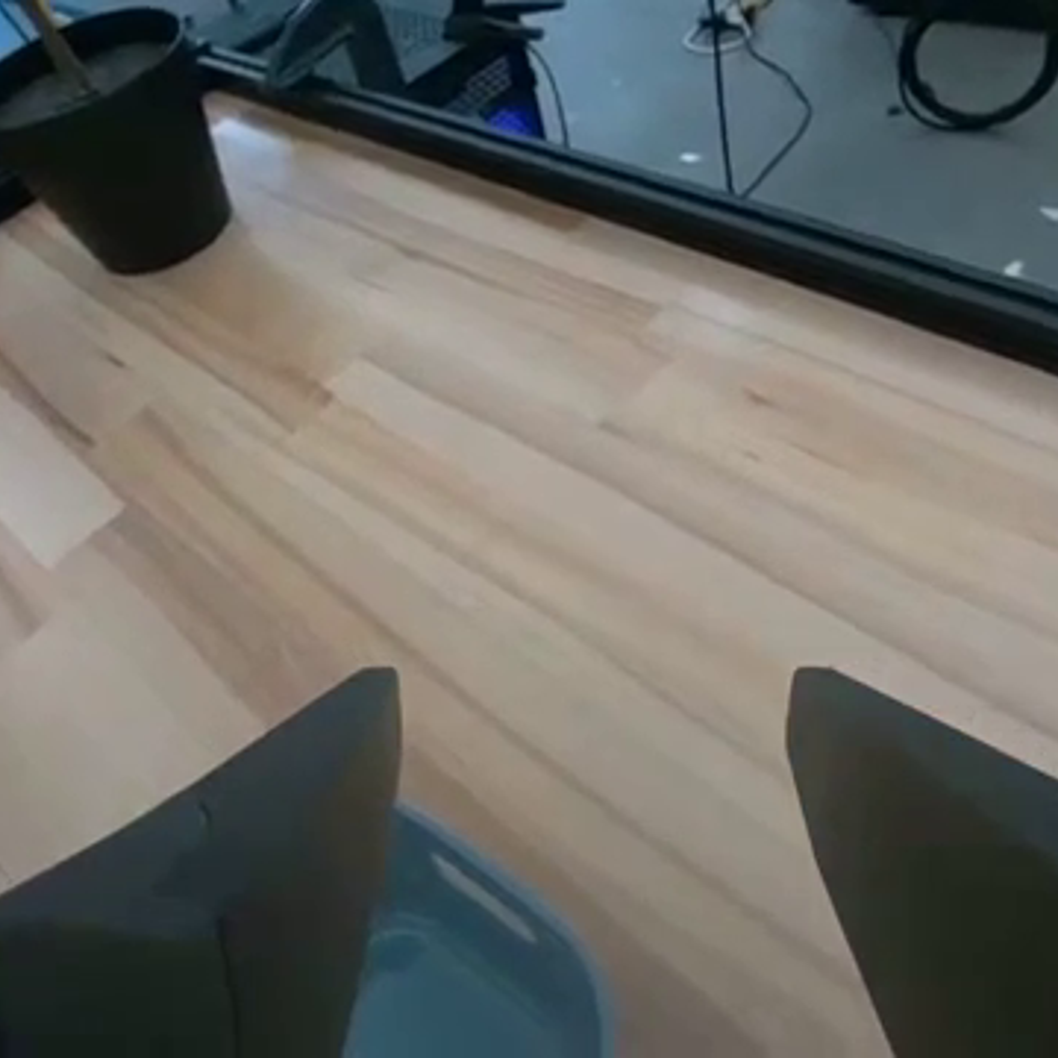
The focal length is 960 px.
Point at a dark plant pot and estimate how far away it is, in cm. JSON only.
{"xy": [110, 148], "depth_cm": 45.6}
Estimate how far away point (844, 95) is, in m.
2.041
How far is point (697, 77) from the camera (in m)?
2.231
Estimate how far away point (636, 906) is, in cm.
25.7
